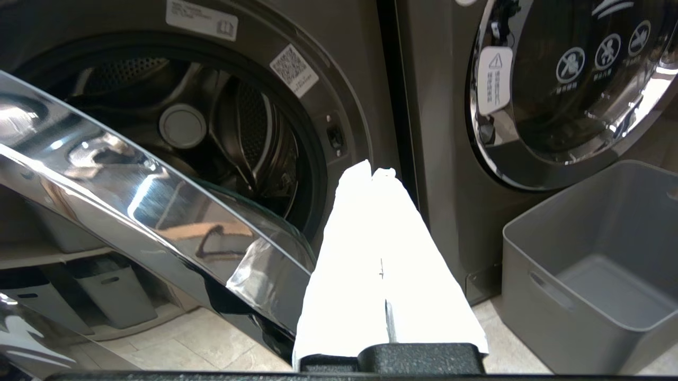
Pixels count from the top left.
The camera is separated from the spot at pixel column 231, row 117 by 36.4 in.
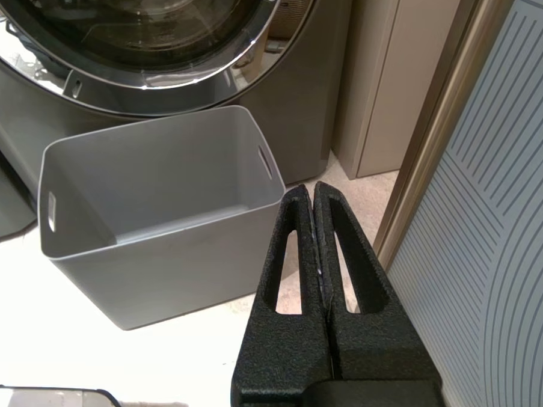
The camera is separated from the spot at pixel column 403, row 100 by 32.1 in.
